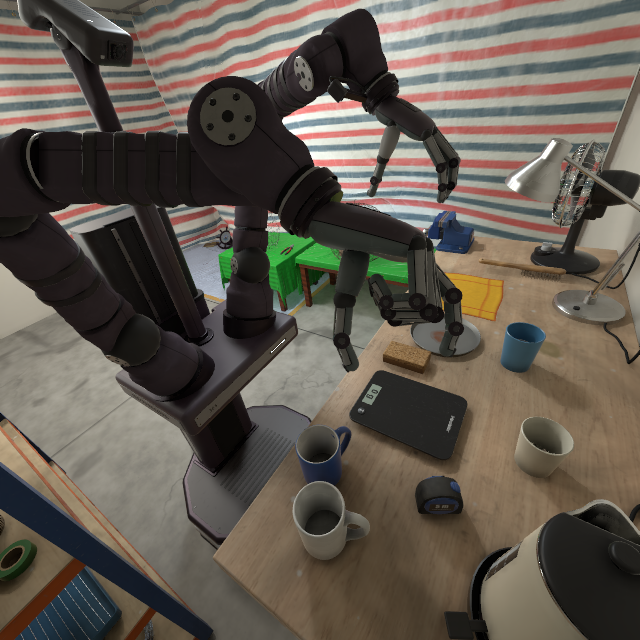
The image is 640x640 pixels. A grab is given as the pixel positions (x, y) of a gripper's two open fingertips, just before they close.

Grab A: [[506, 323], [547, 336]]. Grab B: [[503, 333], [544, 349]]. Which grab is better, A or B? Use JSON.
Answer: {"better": "B", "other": "slips"}

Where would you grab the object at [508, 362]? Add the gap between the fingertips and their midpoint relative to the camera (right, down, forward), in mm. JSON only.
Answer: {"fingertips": [[500, 336], [544, 348]], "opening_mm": 90, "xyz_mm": [481, 53, 744]}

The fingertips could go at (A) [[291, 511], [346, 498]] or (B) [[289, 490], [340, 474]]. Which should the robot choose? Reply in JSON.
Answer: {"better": "A", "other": "slips"}

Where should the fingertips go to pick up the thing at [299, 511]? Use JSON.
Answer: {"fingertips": [[300, 548], [351, 525]]}

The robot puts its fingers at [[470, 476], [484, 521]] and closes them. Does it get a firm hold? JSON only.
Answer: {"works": false, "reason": "misses"}

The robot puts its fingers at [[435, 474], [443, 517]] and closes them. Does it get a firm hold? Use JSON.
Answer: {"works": true}

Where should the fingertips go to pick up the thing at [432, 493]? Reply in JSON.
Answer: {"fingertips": [[430, 474], [445, 518]]}

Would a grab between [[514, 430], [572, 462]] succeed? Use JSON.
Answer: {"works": true}

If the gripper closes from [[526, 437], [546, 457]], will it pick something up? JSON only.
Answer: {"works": false, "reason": "too_narrow"}

